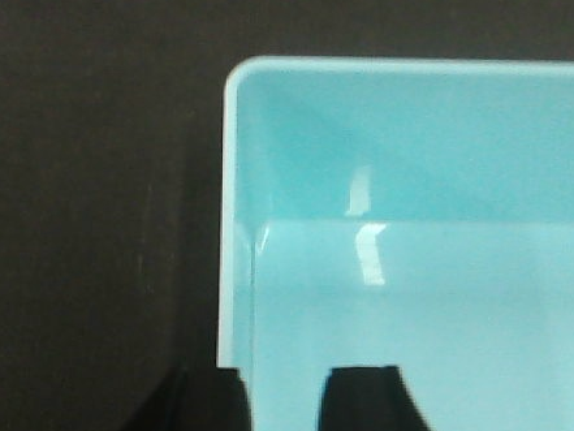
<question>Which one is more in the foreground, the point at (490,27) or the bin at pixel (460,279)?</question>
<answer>the bin at pixel (460,279)</answer>
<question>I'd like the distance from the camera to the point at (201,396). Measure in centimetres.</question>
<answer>9.7 cm</answer>
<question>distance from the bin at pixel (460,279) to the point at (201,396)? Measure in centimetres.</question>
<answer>22.9 cm</answer>
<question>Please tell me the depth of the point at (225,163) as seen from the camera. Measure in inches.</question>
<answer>8.6 in</answer>
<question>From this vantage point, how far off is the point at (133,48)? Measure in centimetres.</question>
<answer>35.9 cm</answer>
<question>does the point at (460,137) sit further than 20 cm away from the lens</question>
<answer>yes</answer>
